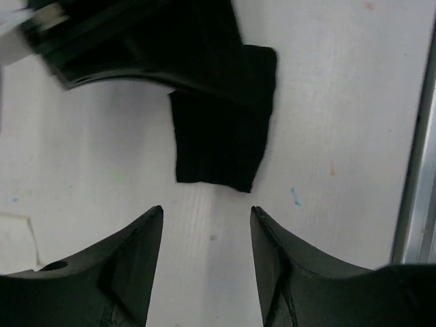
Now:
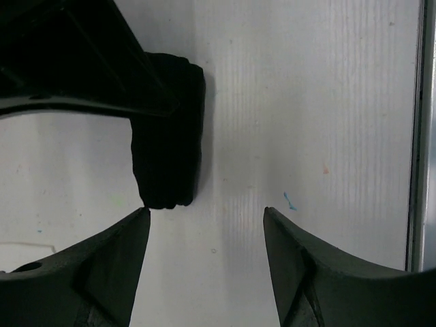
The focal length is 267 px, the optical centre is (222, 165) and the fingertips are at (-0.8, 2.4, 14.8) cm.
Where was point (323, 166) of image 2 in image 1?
[331, 168]
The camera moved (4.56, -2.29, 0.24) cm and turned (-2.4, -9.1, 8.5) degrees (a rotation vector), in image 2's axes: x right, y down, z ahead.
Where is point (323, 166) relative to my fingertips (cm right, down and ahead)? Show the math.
Same point in image 1: (331, 168)
Lens distortion: small
With the camera's turn undone = (331, 168) rotated by (2.4, 9.1, -8.5) degrees = (383, 136)
Parallax in x = 383 - 323 = 60 px
Pixels from centre = 383 - 222 = 161 px
Depth = (focal length * move right - pixels from centre * move ahead) / parallax = (267 * 4.56 - 161 * 0.24) / 60 = (1217.52 - 38.64) / 60 = 1178.88 / 60 = 19.6 cm
Right of the camera = (x - centre x) * depth / focal length = (323 - 222) * 19.6 / 267 = 7.4 cm
Down from the camera = (y - centre y) * depth / focal length = (166 - 165) * 19.6 / 267 = 0.1 cm
Offset = (right, down, depth) - fingertips = (7.4, 0.1, 19.6) - (-0.8, 2.4, 14.8) = (8.2, -2.3, 4.8) cm
Would the fingertips close on that exact spot? no
